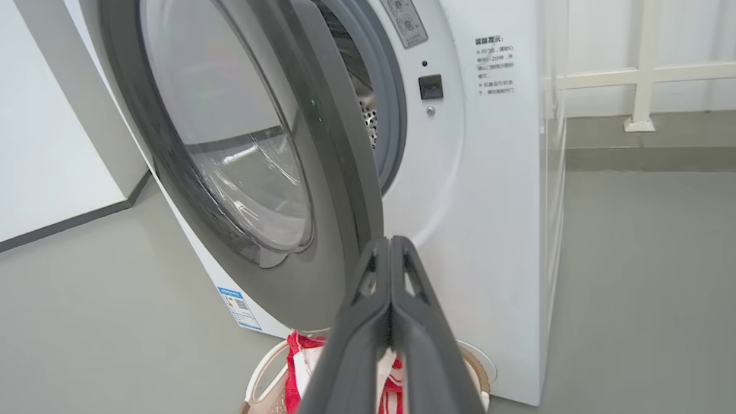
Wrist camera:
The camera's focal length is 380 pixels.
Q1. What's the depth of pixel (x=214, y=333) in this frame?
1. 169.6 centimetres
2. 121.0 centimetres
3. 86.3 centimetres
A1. 3

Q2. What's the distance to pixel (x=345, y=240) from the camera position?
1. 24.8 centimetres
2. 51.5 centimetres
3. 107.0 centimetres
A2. 1

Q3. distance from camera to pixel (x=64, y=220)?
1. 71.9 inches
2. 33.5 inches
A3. 1

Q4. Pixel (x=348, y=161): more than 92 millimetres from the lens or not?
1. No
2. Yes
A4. 2

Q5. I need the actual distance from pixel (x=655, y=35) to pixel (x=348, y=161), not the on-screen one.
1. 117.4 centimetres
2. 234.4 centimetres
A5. 1

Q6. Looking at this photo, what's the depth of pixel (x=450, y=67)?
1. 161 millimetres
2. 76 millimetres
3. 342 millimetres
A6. 3

